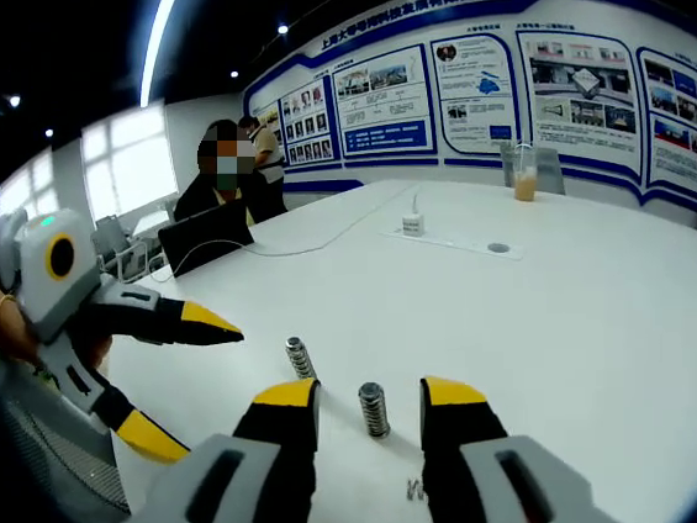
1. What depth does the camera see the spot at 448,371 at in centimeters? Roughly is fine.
20cm
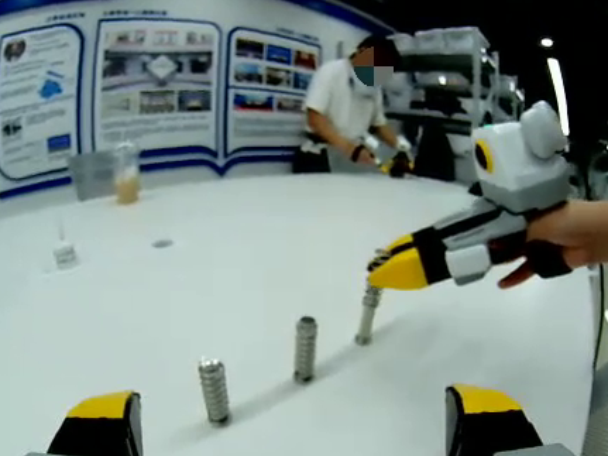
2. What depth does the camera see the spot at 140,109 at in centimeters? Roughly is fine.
176cm
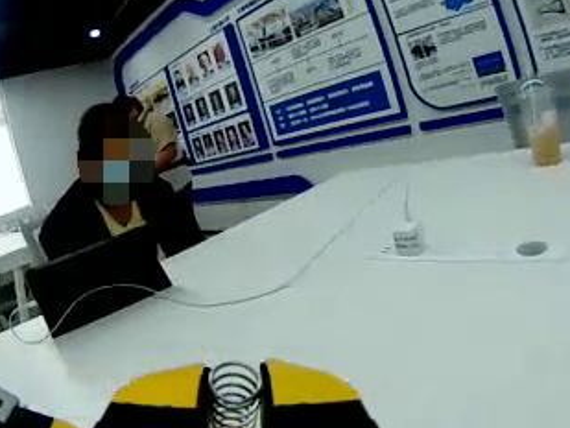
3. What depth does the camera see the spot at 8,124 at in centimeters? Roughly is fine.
370cm
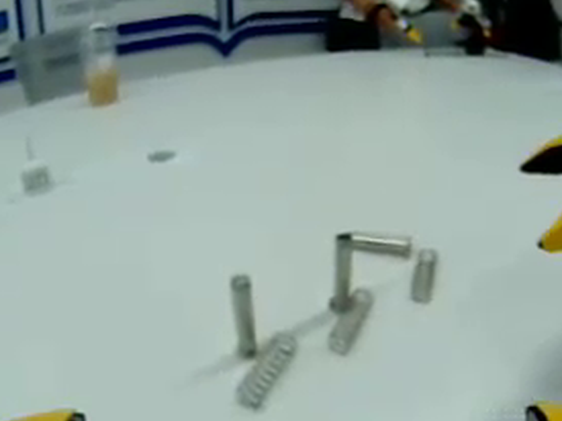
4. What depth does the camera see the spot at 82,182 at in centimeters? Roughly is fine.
51cm
